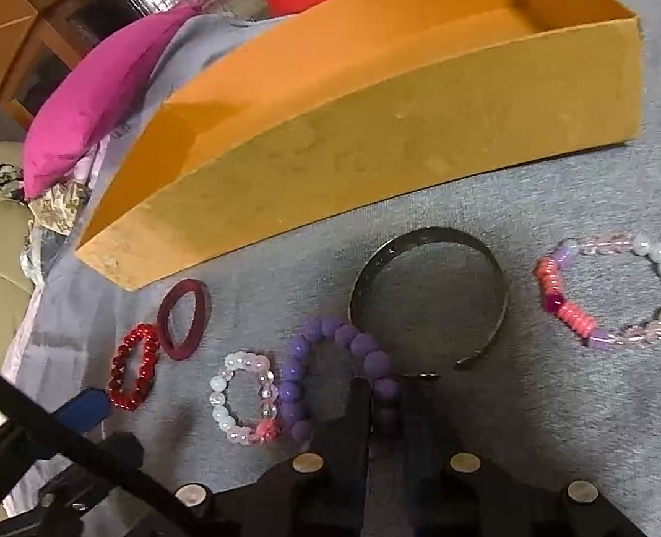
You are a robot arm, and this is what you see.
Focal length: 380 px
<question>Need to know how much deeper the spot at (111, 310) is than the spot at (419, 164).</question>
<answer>5.8 inches</answer>
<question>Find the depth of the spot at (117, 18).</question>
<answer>31.4 inches</answer>
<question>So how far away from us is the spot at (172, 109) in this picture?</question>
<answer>14.1 inches</answer>
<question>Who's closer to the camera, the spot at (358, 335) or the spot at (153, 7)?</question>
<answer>The spot at (358, 335)</answer>
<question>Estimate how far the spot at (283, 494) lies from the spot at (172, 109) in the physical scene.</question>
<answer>15.6 inches</answer>
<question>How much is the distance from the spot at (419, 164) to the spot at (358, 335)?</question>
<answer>3.1 inches</answer>
